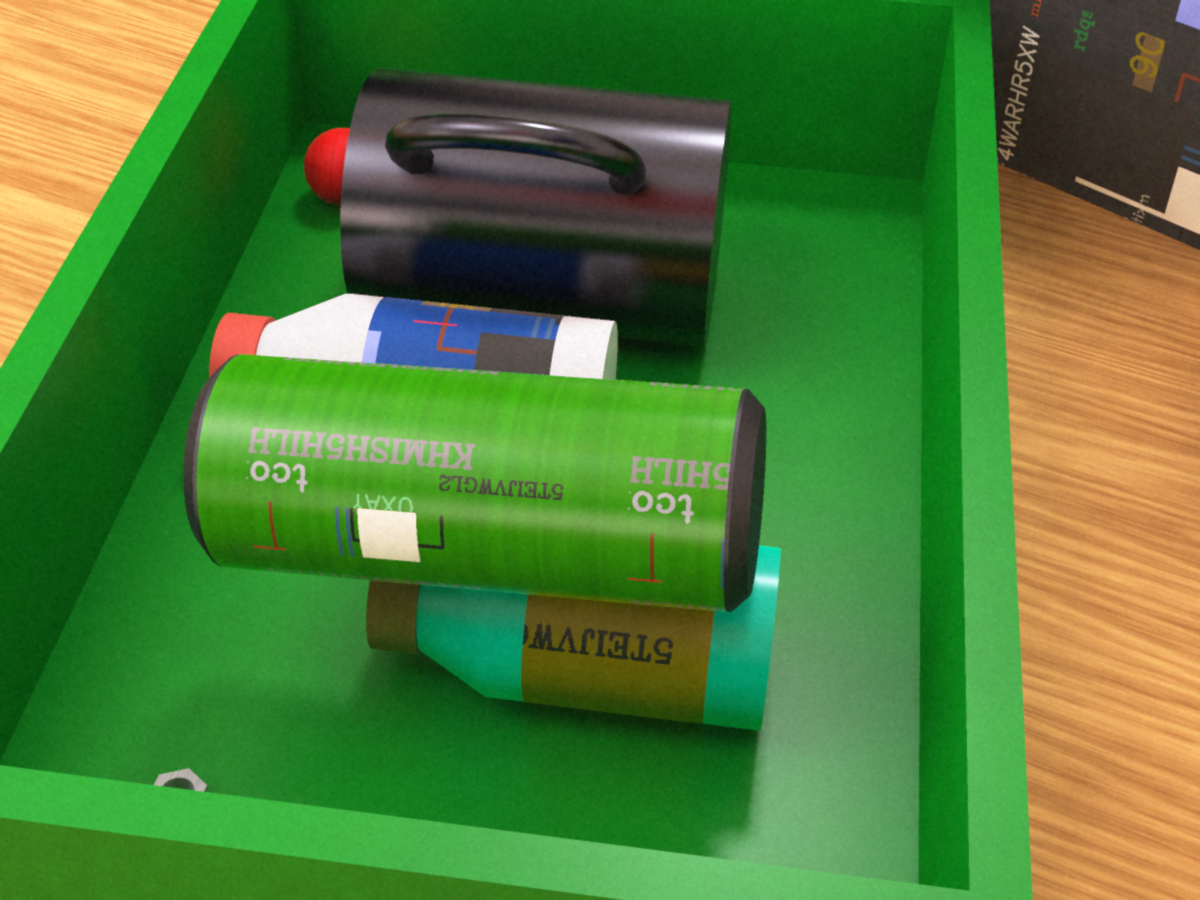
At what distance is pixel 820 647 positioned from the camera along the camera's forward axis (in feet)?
1.598

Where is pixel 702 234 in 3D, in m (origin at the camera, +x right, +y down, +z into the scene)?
(0.031, -0.065, 0.526)

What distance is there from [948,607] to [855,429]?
129 mm

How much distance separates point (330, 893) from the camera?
0.357 m

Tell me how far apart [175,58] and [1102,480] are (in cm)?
40.5

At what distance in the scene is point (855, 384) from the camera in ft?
1.866

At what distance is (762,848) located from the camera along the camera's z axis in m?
0.439

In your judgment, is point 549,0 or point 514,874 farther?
point 549,0

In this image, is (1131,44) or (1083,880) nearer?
(1083,880)

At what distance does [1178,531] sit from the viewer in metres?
0.527

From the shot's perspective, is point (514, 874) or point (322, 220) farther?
point (322, 220)

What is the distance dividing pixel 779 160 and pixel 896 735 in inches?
10.46

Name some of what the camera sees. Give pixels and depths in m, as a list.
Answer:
- can (479, 480): 0.400 m

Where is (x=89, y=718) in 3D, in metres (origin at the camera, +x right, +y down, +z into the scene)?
(-0.135, 0.071, 0.464)

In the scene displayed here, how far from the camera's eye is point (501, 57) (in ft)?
2.110

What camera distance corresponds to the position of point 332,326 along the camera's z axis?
1.669ft

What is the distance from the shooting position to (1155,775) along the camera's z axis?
461mm

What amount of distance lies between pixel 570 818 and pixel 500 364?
5.22 inches
